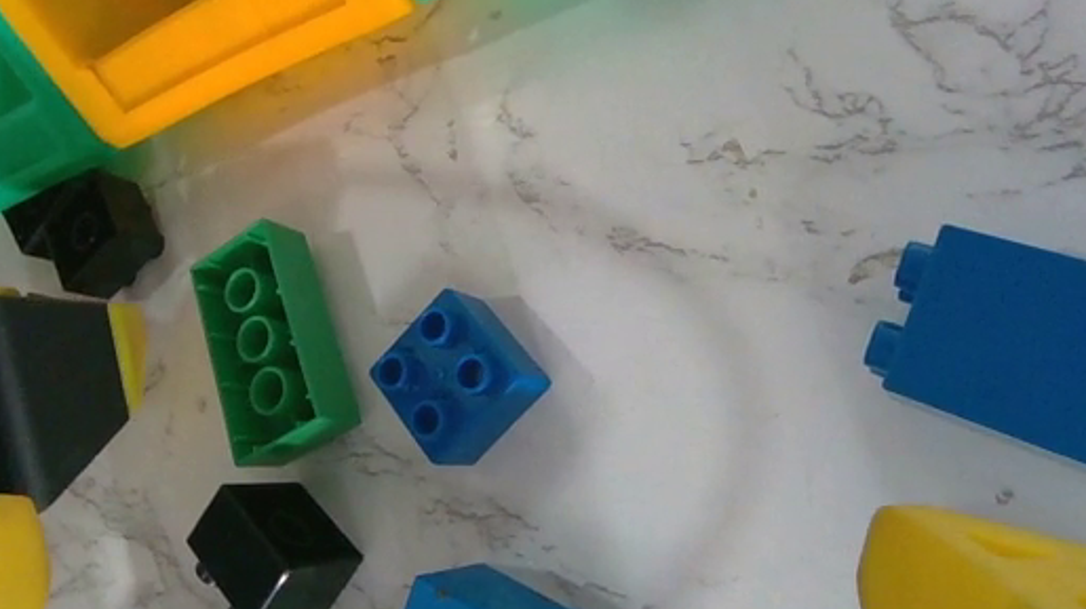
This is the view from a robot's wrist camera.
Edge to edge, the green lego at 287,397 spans 36mm.
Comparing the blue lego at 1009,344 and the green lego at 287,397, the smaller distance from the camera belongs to the blue lego.
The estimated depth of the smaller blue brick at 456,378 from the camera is 197mm.
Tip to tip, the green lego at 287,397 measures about 66mm.
